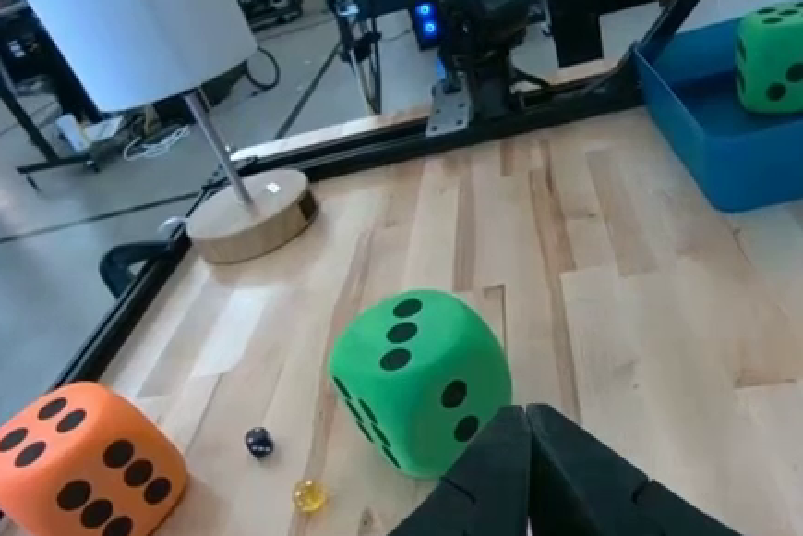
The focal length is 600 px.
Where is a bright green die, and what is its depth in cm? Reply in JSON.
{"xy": [419, 365], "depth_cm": 30.4}
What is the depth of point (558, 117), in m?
0.67
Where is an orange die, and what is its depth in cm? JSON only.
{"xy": [80, 470], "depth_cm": 32.4}
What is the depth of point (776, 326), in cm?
36.9
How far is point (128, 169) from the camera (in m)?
3.87
